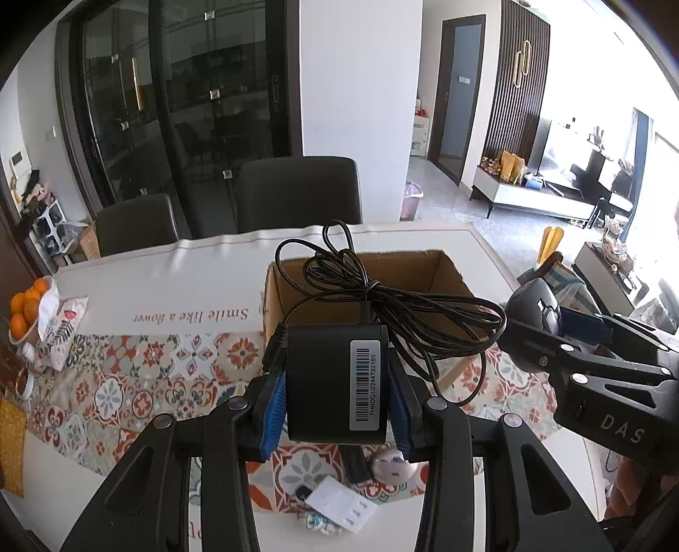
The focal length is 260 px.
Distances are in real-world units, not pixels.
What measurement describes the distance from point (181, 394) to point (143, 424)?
0.09 m

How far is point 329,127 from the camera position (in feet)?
3.77

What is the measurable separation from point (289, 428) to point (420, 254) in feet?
0.94

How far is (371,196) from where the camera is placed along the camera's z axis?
1.48m

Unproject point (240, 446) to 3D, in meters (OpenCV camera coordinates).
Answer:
(-0.029, 0.047, 0.064)

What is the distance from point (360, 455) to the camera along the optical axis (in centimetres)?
26.8

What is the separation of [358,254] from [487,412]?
307mm

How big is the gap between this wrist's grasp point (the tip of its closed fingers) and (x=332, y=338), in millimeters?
33

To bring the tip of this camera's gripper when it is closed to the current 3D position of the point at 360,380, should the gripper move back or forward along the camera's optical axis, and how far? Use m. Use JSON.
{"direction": "back", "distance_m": 0.033}

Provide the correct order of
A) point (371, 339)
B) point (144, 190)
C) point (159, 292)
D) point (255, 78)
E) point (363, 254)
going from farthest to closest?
1. point (144, 190)
2. point (255, 78)
3. point (159, 292)
4. point (363, 254)
5. point (371, 339)

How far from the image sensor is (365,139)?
121.7cm

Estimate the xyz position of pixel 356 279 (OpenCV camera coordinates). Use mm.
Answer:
(9, -5, 123)

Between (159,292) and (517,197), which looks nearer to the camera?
(159,292)

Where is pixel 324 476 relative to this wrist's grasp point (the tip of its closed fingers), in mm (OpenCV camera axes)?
(-16, 202, 138)

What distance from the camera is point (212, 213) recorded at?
59.53 inches

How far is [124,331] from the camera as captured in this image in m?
0.40

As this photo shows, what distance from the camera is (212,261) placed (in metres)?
0.54

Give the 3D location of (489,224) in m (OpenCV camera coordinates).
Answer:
(1.389, -0.586, 2.032)

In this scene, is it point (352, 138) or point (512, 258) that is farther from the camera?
point (512, 258)

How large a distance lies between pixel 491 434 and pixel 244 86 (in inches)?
60.09

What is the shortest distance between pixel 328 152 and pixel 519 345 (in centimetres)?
137.1

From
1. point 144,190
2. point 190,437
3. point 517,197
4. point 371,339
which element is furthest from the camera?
point 517,197

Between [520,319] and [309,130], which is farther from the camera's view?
[309,130]

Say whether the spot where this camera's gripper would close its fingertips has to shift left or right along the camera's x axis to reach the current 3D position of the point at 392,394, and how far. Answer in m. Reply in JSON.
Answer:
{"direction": "right", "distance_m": 0.021}

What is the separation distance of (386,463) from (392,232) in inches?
20.00

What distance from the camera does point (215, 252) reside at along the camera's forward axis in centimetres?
56.9

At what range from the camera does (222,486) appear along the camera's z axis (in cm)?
4.5
